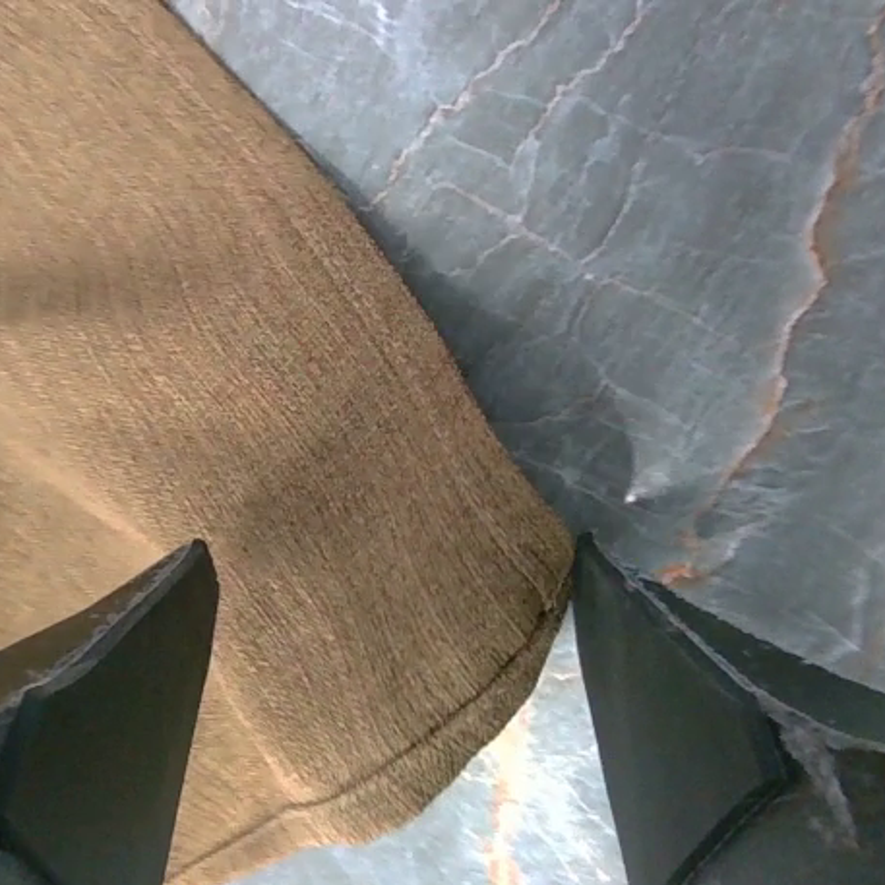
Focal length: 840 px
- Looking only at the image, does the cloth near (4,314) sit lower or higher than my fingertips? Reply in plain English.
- In the image, the cloth near (4,314) appears higher than the fingertips.
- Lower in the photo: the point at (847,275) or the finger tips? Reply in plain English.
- The finger tips are lower in the photo.
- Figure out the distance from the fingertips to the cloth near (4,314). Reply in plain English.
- Around 11.4 centimetres to the cloth.
